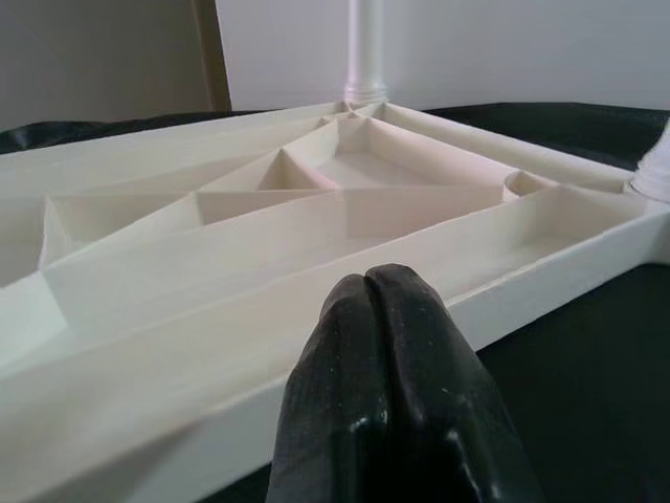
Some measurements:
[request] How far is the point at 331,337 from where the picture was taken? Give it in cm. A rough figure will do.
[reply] 7 centimetres or so.
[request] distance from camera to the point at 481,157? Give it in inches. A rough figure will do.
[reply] 10 inches, roughly.
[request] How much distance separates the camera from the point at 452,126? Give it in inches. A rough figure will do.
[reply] 12 inches, roughly.
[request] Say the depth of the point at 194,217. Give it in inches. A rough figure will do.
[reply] About 9 inches from the camera.
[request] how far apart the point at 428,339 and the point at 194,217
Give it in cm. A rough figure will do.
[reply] Roughly 20 centimetres.
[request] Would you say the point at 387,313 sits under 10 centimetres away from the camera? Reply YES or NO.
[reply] YES
